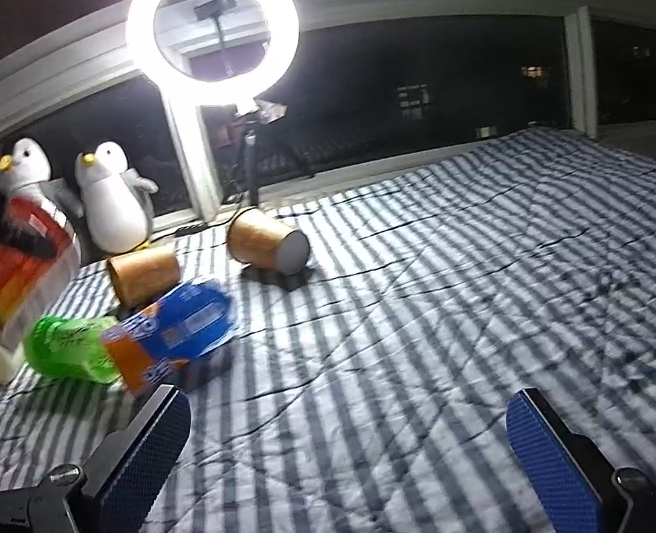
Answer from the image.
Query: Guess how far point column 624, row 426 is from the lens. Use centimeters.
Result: 19.9
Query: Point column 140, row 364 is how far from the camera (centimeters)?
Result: 31.1
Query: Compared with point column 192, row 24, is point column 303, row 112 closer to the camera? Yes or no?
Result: No.
